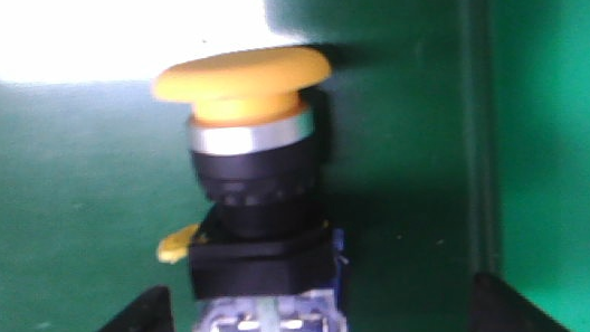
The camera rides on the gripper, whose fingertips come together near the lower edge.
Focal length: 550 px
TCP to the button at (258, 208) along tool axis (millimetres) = 17
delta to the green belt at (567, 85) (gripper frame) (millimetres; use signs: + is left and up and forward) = -89, 29, 105
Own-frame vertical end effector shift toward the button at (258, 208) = up
